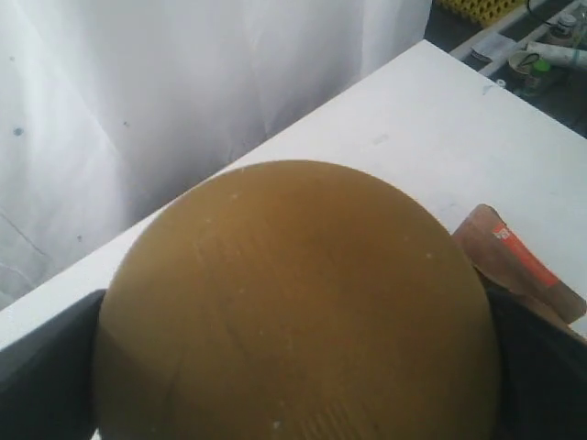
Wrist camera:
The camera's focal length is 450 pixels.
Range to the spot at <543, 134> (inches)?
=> 28 inches
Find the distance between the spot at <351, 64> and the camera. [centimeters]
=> 86 centimeters
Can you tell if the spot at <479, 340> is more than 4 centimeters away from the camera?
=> yes
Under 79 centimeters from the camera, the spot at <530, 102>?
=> no
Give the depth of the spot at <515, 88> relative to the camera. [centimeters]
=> 163 centimeters
